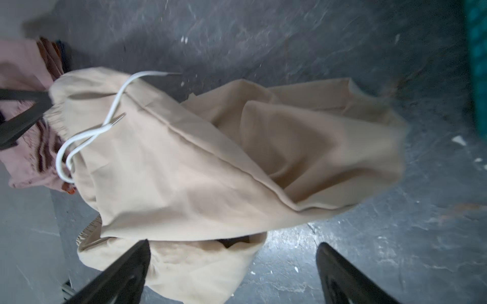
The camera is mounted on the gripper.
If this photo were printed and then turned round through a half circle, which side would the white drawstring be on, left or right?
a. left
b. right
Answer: b
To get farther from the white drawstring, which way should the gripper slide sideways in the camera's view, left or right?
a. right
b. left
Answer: a
